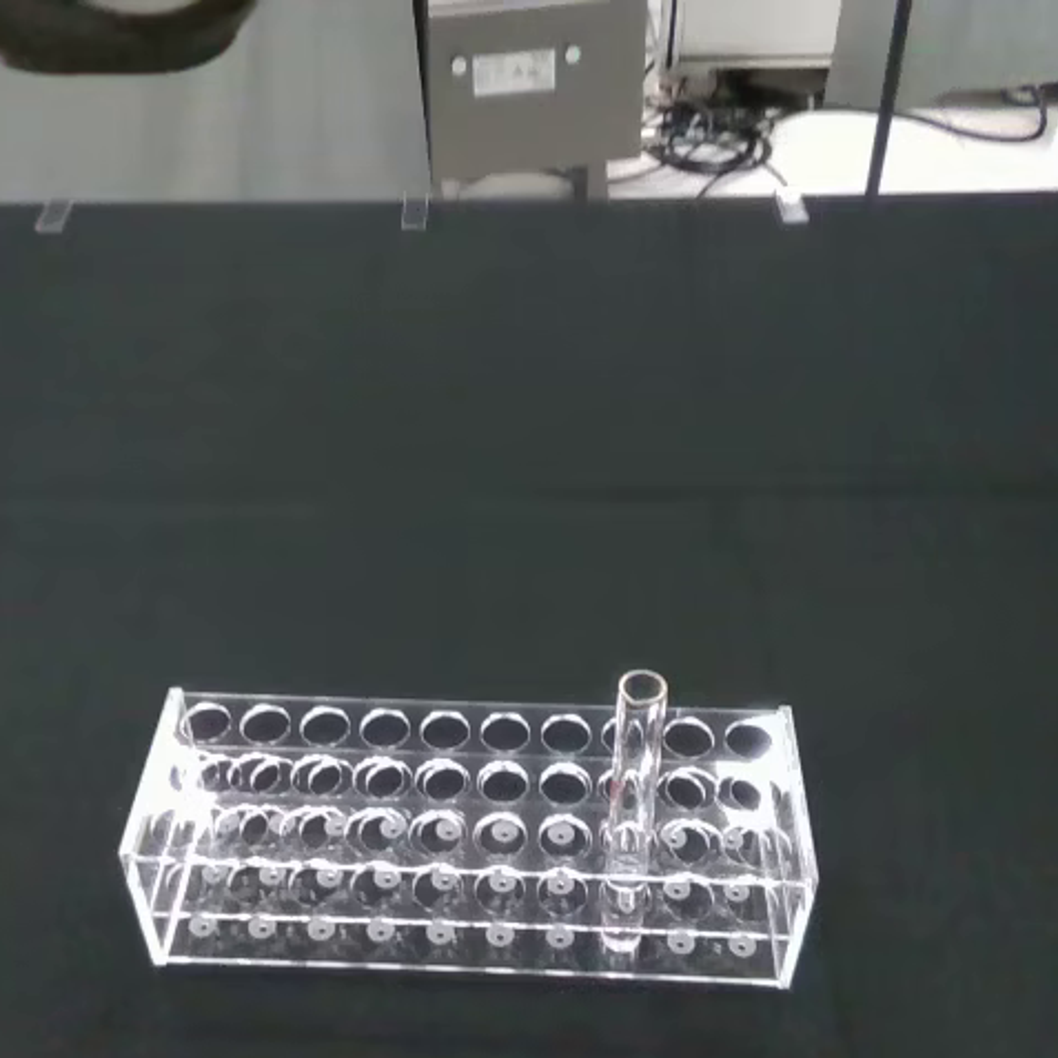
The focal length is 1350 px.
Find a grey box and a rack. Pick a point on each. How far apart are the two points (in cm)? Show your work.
Grey box: at (533, 76), depth ~ 189.8 cm
Rack: at (469, 852), depth ~ 50.7 cm
Gap in the image plane ~ 76.4 cm
Depth gap = 189.8 - 50.7 = 139.1 cm
Straight-line distance = sqrt(gap in the image plane**2 + depth gap**2) = sqrt(76.4**2 + 139.1**2) = 158.7 cm
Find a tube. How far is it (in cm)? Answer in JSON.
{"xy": [635, 779], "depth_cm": 47.4}
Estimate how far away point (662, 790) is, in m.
0.511
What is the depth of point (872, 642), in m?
0.659
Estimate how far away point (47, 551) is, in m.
0.714
